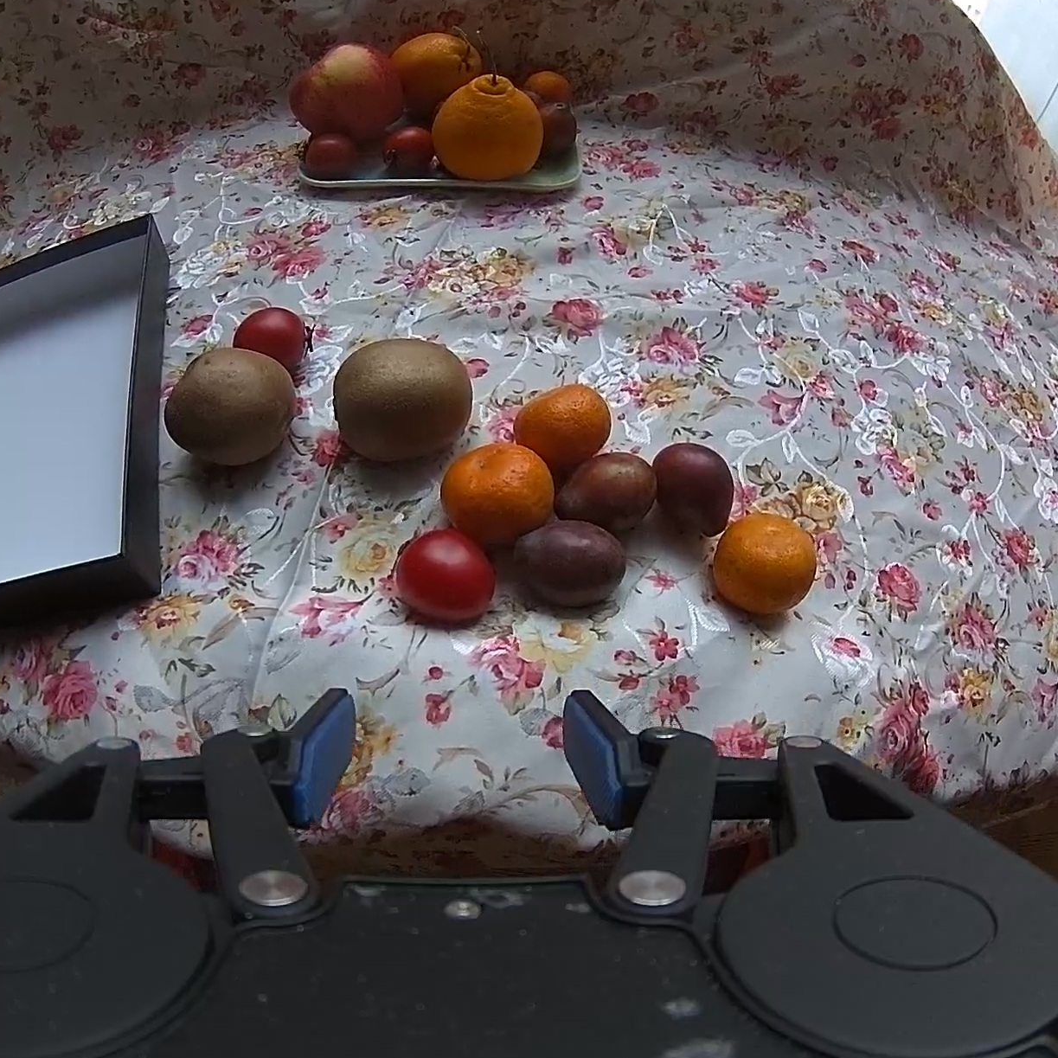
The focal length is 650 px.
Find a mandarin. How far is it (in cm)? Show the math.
Pixel: (499, 487)
Edges: (450, 518), (545, 465)
Apparent span = sqrt((545 - 450)**2 + (518 - 465)**2) = 109 px
True span ~ 4.1 cm
Distance from the camera = focal length * true span / apparent span = 650 * 4.1 / 109 = 24.4 cm
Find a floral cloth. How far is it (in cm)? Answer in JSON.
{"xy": [821, 256], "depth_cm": 34.7}
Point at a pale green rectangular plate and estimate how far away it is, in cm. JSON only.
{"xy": [557, 174], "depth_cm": 36.7}
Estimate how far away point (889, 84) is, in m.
0.332
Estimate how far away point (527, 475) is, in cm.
23.8
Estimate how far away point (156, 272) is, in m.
0.294
